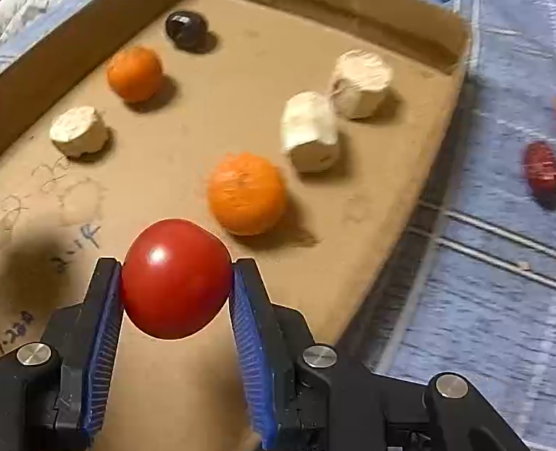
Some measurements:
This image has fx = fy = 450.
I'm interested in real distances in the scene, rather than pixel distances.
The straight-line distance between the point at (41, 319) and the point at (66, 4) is 239 millimetres.
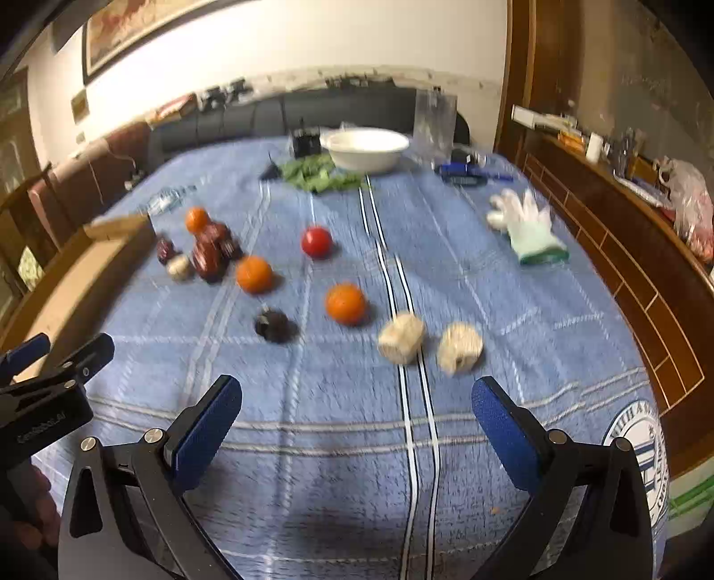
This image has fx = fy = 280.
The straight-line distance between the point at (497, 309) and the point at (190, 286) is 283 millimetres.
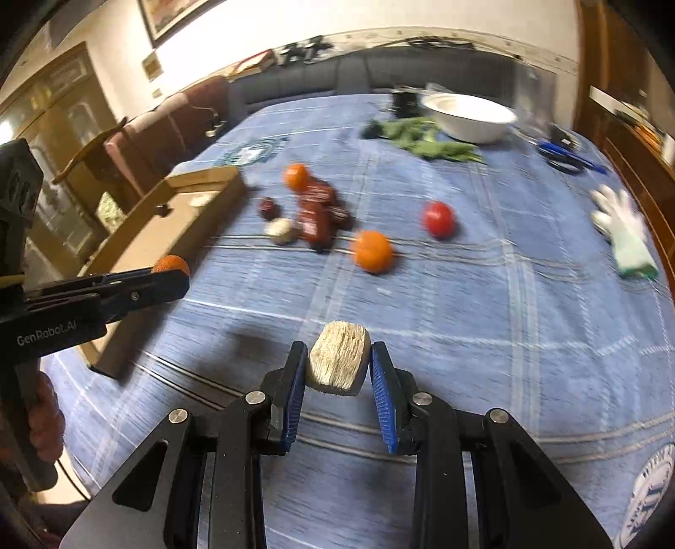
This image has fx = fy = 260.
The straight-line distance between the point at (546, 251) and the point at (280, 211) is 278 millimetres.
